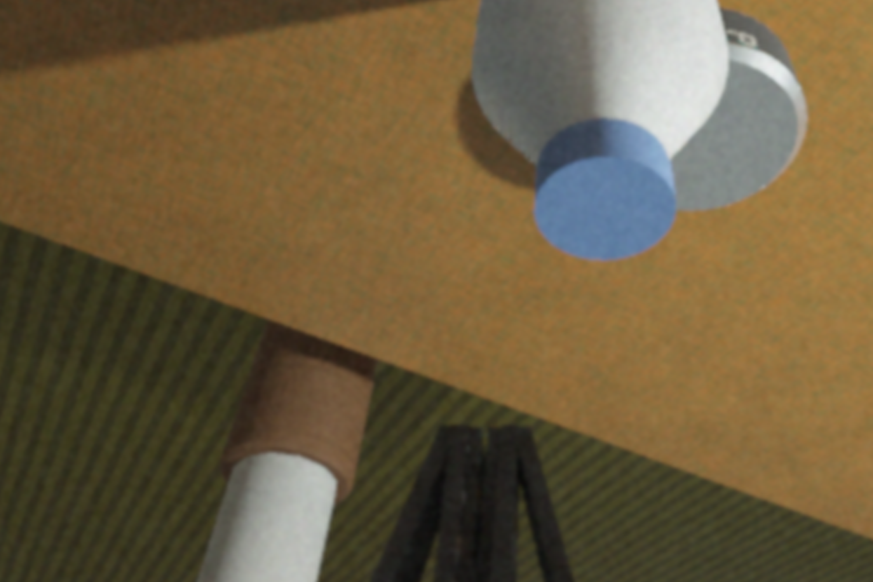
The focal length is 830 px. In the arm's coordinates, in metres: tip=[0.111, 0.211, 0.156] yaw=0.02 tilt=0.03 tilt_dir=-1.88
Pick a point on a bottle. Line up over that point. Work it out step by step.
Bottle: at (597, 22)
Where the gripper would land: (518, 45)
Offset right in the image ≈ 0.018 m
Offset up in the image ≈ 0.007 m
Image right, in the arm's axes = (cos(yaw), sin(yaw)) = (cos(0.02), sin(0.02)) = (1.000, 0.020)
Image up, in the arm's axes = (-sin(yaw), cos(yaw)) = (-0.020, 1.000)
Move = offset right × image right + offset up × image up = 0.018 × (1.000, 0.020) + 0.007 × (-0.020, 1.000) = (0.018, 0.007) m
New position = tip + move = (0.111, 0.211) + (0.018, 0.007) = (0.129, 0.218) m
Distance to move = √(0.018² + 0.007²) = 0.019 m
Lined up before the move (within 0.02 m)? 0.019 < 0.02, so yes
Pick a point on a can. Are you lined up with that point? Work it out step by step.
Can: at (742, 123)
Where the gripper would land: (518, 45)
Offset right in the image ≈ 0.081 m
Offset up in the image ≈ -0.096 m
Image right, in the arm's axes = (cos(yaw), sin(yaw)) = (cos(0.02), sin(0.02)) = (1.000, 0.020)
Image up, in the arm's axes = (-sin(yaw), cos(yaw)) = (-0.020, 1.000)
Move = offset right × image right + offset up × image up = 0.081 × (1.000, 0.020) + (-0.096) × (-0.020, 1.000) = (0.083, -0.094) m
New position = tip + move = (0.111, 0.211) + (0.083, -0.094) = (0.194, 0.117) m
Distance to move = √(0.083² + (-0.094)²) = 0.125 m
Lined up (within 0.02 m)? 0.125 ≥ 0.02, so no
